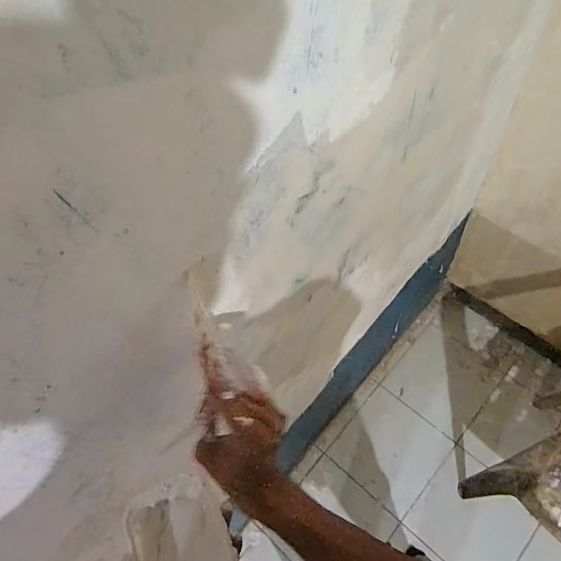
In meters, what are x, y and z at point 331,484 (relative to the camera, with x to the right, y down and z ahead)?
(0.163, 0.652, 1.376)

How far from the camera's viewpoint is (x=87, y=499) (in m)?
0.500

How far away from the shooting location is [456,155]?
86.0 cm

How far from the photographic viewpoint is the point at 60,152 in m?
0.253

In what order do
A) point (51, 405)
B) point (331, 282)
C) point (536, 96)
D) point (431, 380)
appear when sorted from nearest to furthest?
point (51, 405)
point (331, 282)
point (536, 96)
point (431, 380)

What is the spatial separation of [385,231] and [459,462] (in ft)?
3.251

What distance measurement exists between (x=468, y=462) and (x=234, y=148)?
55.10 inches

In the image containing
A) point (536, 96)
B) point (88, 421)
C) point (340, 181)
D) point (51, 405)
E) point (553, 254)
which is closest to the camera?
point (51, 405)

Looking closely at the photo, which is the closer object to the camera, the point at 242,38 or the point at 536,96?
the point at 242,38

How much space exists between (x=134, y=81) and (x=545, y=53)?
2.936 feet

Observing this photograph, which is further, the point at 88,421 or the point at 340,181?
the point at 340,181

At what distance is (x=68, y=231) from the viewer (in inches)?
11.33

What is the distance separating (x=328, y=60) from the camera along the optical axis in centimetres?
39.2

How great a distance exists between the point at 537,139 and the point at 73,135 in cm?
106.2

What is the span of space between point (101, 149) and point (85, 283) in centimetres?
10.2

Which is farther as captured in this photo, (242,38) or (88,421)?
(88,421)

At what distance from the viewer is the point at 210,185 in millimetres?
361

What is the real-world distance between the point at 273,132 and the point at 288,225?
132mm

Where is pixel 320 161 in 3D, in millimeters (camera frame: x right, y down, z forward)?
(44, -127, 476)

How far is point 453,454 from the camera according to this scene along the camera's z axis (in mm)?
1410

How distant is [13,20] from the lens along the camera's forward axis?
0.205 m

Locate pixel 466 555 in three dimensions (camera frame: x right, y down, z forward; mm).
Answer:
(573, 846, 1304)

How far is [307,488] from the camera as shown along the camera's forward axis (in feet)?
4.474
